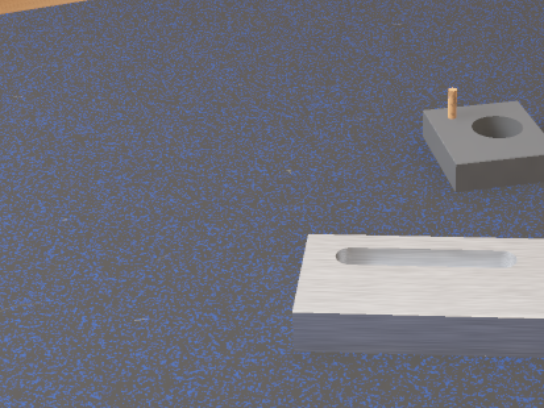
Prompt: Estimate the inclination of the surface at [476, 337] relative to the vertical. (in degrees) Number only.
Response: 0

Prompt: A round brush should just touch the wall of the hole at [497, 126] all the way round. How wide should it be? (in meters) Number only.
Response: 0.03

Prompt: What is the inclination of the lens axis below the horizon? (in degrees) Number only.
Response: 29

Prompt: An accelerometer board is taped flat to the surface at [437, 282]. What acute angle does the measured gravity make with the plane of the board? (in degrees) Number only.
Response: 90

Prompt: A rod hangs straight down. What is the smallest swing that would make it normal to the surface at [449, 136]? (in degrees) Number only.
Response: 1

